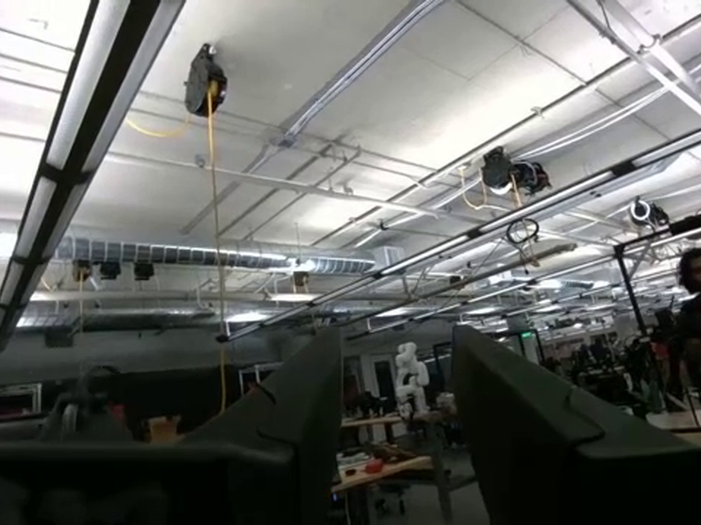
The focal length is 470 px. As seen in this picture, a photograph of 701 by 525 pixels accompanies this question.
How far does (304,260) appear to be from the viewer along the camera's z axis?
5.007 m

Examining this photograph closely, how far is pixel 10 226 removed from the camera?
3348 mm

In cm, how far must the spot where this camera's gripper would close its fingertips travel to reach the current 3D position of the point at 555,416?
4.8

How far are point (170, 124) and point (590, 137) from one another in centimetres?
356.8

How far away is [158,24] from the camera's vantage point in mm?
1311

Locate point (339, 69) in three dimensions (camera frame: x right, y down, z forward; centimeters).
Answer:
(-6.6, -115.4, 282.6)

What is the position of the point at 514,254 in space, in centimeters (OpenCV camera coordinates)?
(200.2, -9.6, 576.8)

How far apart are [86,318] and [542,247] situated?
16.343 feet

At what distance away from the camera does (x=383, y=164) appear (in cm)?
402.3

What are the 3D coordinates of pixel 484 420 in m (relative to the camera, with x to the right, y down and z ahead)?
(0.024, 0.028, 0.084)

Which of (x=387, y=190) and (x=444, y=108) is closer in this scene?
(x=444, y=108)

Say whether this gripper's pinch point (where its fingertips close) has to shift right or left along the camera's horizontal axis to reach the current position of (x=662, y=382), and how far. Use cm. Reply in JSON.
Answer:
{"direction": "right", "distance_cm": 159.9}

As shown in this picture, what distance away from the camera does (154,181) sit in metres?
3.540

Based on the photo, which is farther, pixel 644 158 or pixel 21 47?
pixel 644 158

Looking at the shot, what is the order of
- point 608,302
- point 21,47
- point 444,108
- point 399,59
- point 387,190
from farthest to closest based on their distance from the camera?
point 608,302
point 387,190
point 444,108
point 399,59
point 21,47

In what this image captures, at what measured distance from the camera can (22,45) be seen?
2229 mm

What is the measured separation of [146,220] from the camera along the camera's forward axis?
4.069m

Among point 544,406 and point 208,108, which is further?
point 208,108

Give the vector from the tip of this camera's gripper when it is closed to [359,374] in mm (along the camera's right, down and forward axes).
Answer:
(98, 1271, 5346)

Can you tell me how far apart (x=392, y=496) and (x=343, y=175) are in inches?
130.78

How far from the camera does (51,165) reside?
1.914 meters

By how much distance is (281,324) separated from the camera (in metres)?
5.908

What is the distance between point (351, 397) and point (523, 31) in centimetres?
373.4

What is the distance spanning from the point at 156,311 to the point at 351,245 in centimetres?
223.9

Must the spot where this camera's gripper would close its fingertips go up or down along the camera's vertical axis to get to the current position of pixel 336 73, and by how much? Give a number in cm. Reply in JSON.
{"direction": "up", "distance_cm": 115.9}

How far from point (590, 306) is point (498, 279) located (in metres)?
1.082

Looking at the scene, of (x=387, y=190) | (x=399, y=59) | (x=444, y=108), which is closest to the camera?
(x=399, y=59)
